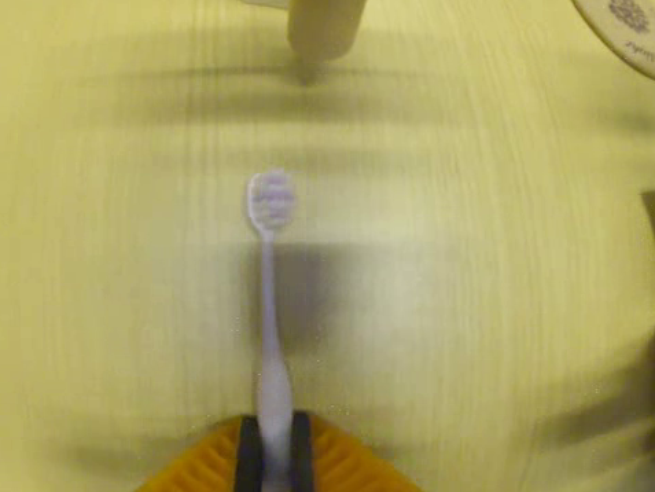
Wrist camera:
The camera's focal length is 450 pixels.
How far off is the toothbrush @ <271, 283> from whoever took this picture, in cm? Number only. 15
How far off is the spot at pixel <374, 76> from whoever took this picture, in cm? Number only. 16
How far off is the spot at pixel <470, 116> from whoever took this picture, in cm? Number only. 17
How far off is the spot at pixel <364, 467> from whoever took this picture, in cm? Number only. 11
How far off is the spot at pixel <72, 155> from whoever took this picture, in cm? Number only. 14
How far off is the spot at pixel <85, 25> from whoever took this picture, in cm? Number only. 15
